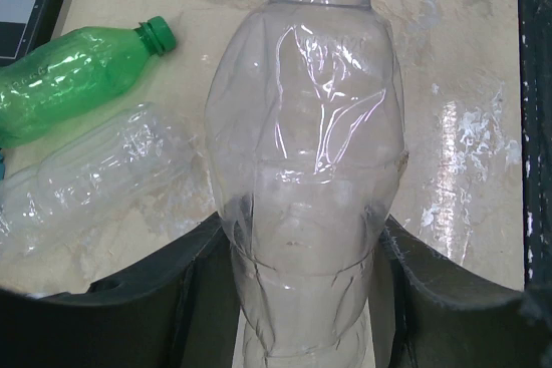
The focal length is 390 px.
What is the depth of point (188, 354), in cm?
7.8
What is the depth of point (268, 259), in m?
0.09
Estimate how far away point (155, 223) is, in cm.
31.6
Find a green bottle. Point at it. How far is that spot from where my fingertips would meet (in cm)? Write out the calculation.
Where the fingertips would meet: pixel (304, 208), depth ≈ 14.8 cm
Green bottle: pixel (89, 65), depth ≈ 30.5 cm
Forward = object depth − fingertip depth = 30.5 − 14.8 = 15.7 cm
Right of the fingertips ≈ -17.8 cm
Down from the fingertips ≈ -8.6 cm
Distance = √(forward² + right² + down²) = √(15.7² + (-17.8)² + (-8.6)²) = 25.2 cm
